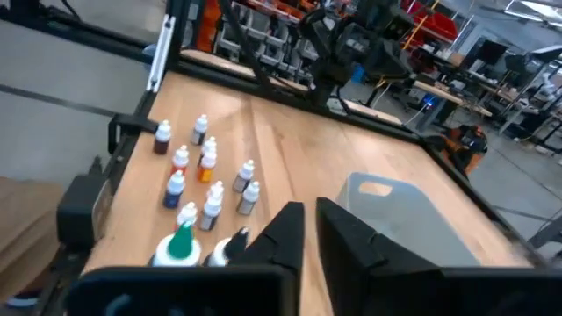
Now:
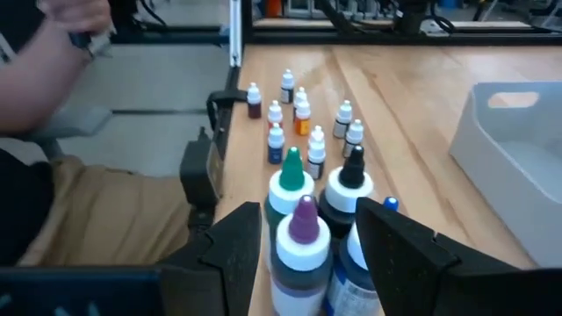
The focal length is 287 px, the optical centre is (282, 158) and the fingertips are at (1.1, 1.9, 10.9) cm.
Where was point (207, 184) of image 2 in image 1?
[88, 227]
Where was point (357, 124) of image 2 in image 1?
[255, 186]
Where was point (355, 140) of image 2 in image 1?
[250, 199]
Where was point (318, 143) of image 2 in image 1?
[215, 199]
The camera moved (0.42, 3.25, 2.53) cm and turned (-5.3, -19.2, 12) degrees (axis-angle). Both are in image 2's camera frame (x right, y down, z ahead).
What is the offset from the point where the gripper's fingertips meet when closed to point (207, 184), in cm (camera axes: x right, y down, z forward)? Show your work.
Match in image 1: (88, 227)
Lens distortion: small
Without the rotation = (88, 227) rotated by (5.3, 19.2, -12) degrees = (220, 216)
Disparity in y = 216 - 184 = 32 px
Pixels from centre = 216 - 158 = 58 px
Depth = (focal length * move down - pixels from centre * move ahead) / disparity = (287 * 3.25 - 58 * 2.53) / 32 = (932.75 - 146.74) / 32 = 786.01 / 32 = 24.6 cm
Right of the camera = (x - centre x) * depth / focal length = (207 - 282) * 24.6 / 287 = -6.4 cm
Down from the camera = (y - centre y) * depth / focal length = (184 - 158) * 24.6 / 287 = 2.2 cm
From the fingertips = (right, down, depth) - fingertips = (-6.4, 2.2, 24.6) - (1.1, 1.9, 10.9) = (-7.5, 0.3, 13.7) cm
Between the fingers? no
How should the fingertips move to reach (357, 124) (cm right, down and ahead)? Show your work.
Match in image 1: (255, 186)
Lens distortion: small
Without the rotation = (255, 186) rotated by (5.3, 19.2, -12) degrees = (356, 155)
Disparity in y = 155 - 124 = 31 px
Pixels from centre = 155 - 158 = -3 px
Depth = (focal length * move down - pixels from centre * move ahead) / disparity = (287 * 3.25 - (-3) * 2.53) / 31 = (932.75 - (-7.59)) / 31 = 940.34 / 31 = 30.3 cm
Right of the camera = (x - centre x) * depth / focal length = (357 - 282) * 30.3 / 287 = 7.9 cm
Down from the camera = (y - centre y) * depth / focal length = (124 - 158) * 30.3 / 287 = -3.6 cm
From the fingertips = (right, down, depth) - fingertips = (7.9, -3.6, 30.3) - (1.1, 1.9, 10.9) = (6.8, -5.5, 19.4) cm
Between the fingers? no
